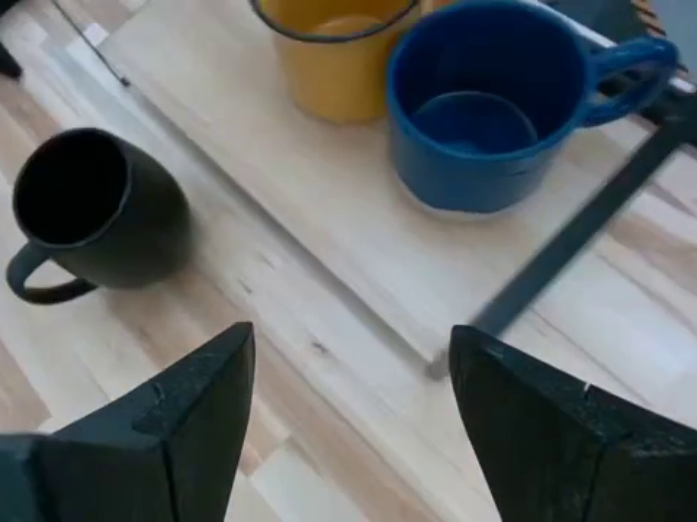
lens-to-blue mug near [495, 100] distance	13.0 inches.
the spot at [260, 170] z distance from camera	14.3 inches.
depth difference (the spot at [109, 70] farther than the spot at [305, 422])	4.7 inches.
